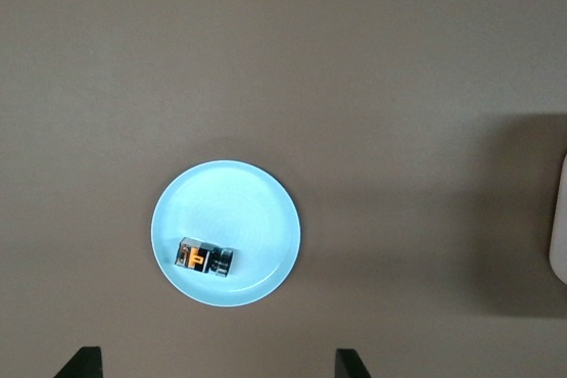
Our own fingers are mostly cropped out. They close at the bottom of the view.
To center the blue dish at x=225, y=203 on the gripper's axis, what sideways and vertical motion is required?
Left by 1.3 centimetres / up by 5.4 centimetres.
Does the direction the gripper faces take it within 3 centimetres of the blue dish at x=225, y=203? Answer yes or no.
No.
